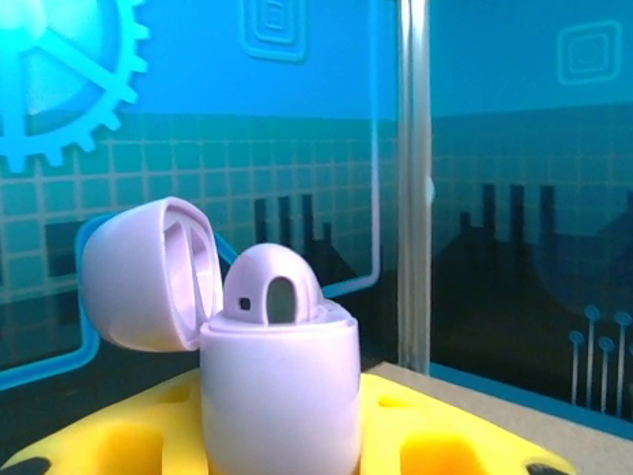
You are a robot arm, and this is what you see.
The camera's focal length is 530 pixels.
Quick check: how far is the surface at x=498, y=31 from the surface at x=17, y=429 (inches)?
approximately 30.9 in

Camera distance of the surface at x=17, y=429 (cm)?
approximately 49.4 cm

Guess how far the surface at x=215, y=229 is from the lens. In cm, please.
approximately 64.3 cm

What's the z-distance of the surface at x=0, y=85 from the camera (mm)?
approximately 456 mm

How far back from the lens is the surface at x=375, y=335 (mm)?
approximately 887 mm

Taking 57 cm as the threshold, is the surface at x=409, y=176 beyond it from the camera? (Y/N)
Y

